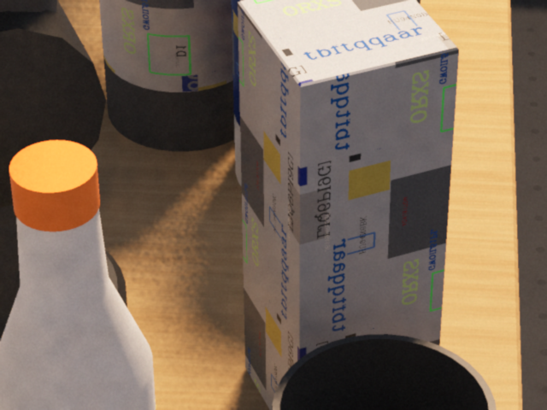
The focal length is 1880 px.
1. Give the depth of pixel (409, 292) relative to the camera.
Roughly 81.7cm from the viewpoint.
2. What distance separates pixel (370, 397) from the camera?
Roughly 79.1cm.
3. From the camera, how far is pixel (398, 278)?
About 80.9cm.
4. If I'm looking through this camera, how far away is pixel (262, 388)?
Approximately 88.1cm.
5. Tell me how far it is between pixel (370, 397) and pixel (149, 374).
12.8cm or so.
